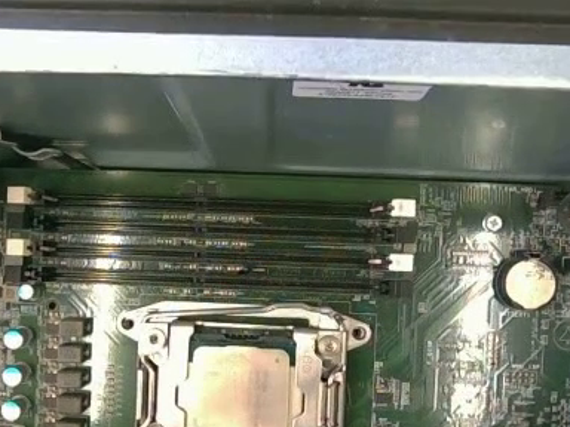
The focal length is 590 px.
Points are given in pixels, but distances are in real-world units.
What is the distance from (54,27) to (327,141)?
0.350ft

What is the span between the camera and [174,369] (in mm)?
226

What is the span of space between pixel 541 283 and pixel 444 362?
0.158 feet

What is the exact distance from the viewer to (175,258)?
235 mm

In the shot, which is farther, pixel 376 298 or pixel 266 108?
pixel 376 298

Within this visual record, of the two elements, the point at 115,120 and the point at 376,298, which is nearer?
the point at 115,120

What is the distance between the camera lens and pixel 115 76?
9.4cm

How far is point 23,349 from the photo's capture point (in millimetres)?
230

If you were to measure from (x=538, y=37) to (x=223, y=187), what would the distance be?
0.159 metres

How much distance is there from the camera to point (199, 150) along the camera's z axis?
207 millimetres

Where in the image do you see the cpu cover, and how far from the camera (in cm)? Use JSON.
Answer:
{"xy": [336, 401], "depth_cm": 22.7}

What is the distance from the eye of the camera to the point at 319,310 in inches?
9.11

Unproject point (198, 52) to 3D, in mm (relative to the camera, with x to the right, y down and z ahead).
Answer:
(-14, -25, 93)

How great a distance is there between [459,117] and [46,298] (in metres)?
0.172

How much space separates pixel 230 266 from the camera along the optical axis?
236 millimetres

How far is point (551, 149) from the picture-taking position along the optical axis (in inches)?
7.20

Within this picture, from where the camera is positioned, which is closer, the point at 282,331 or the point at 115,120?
the point at 115,120

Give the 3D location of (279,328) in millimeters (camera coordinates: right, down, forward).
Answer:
(-2, 45, 230)
